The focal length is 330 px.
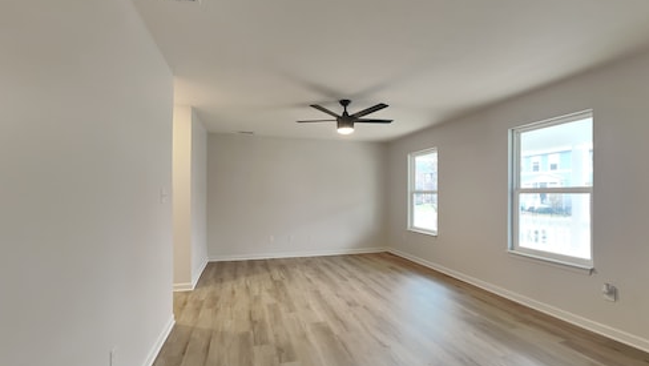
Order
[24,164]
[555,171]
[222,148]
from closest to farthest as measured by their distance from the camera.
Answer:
[24,164] < [555,171] < [222,148]

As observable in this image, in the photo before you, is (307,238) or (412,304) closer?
(412,304)

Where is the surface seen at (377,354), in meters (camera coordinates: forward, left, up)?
(2.54, -0.40, -1.34)

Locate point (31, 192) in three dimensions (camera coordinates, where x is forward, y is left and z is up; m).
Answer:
(1.05, 0.94, -0.03)

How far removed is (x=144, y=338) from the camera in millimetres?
2207

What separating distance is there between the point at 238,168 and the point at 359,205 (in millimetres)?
2577

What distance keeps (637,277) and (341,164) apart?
15.8 ft

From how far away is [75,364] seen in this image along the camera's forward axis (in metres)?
1.28

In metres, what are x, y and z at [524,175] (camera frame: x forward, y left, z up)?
(3.95, -2.32, 0.08)

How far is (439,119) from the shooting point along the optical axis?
5.05 m

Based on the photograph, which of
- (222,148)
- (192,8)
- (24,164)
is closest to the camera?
(24,164)

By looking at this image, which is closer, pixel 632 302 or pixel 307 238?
pixel 632 302

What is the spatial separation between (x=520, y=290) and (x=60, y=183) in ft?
14.1

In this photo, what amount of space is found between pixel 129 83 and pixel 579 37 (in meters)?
3.04

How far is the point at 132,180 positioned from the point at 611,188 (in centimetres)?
377

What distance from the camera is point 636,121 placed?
2814 mm

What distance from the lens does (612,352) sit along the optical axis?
2.63 m

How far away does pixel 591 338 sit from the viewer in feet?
9.42

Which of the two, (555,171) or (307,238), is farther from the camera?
(307,238)

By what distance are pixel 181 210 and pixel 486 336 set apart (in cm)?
356

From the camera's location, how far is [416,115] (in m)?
4.78

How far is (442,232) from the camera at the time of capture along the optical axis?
5.30 meters

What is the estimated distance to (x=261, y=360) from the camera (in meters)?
2.44
